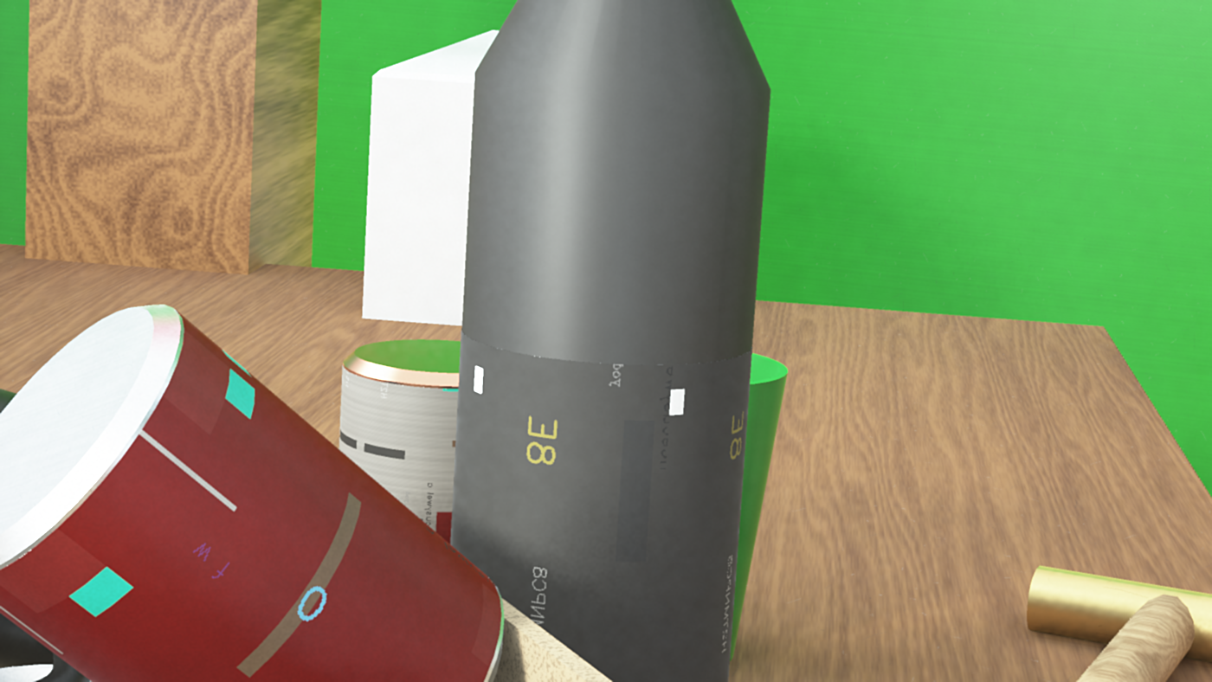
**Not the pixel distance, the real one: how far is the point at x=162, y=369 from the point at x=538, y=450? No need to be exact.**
21cm

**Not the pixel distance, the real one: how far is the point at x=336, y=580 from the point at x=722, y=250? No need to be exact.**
21cm

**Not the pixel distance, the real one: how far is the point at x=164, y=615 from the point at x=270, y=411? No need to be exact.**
5cm

